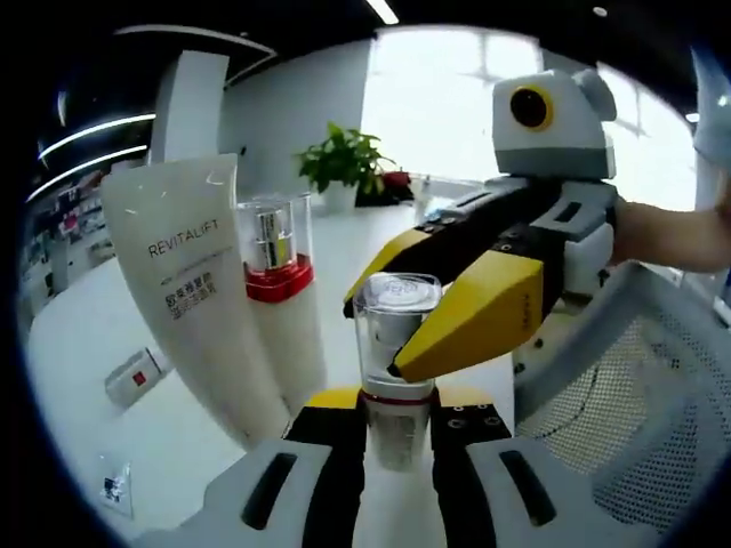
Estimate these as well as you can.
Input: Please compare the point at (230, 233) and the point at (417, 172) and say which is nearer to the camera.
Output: The closer one is the point at (230, 233).
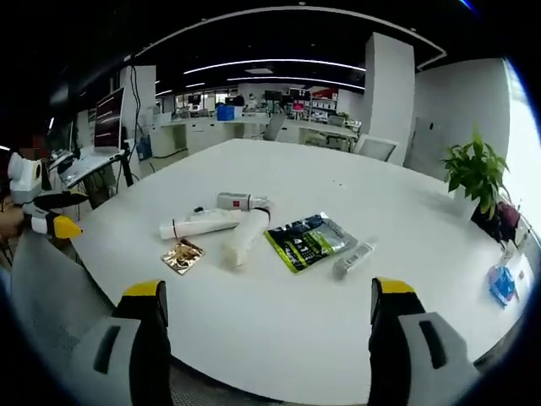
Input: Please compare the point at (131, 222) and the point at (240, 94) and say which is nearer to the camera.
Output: The closer one is the point at (131, 222).
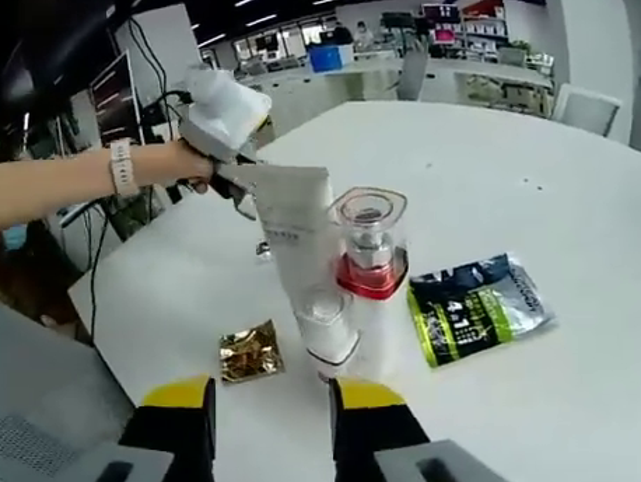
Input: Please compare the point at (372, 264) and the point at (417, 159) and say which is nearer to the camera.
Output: The closer one is the point at (372, 264).
